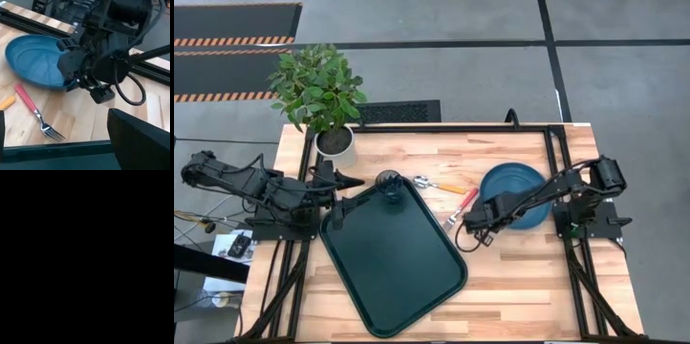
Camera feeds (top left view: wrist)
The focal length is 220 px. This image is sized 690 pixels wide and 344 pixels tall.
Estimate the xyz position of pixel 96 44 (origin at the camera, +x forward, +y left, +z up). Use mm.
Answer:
(440, -20, 80)

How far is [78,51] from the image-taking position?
18.71 inches

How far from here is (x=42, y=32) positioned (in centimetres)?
77.0

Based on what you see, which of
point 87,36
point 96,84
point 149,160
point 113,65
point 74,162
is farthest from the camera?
point 87,36

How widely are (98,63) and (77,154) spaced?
19.2 centimetres

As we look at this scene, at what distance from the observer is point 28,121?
1.533 feet

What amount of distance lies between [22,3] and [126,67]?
3039 millimetres

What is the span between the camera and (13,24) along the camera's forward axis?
748 mm

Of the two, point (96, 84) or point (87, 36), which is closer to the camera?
point (96, 84)

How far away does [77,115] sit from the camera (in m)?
0.539

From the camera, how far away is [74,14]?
2880 millimetres

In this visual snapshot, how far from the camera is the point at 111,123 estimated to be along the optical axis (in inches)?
4.24

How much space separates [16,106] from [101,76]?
0.699ft

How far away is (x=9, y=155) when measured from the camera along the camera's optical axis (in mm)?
379

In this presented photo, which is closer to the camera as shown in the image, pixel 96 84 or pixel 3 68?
pixel 96 84

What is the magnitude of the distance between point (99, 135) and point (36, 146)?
16.2cm

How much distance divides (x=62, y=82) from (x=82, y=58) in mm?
150

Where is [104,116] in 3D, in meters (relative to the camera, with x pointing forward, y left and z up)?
(0.571, -0.044, -0.078)

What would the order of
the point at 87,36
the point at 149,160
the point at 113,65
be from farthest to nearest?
1. the point at 87,36
2. the point at 113,65
3. the point at 149,160

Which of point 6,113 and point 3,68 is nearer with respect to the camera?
point 6,113

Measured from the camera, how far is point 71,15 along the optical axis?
2.846m

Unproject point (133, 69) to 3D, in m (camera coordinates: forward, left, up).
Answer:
(0.780, -0.156, 0.051)

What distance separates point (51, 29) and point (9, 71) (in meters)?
0.294
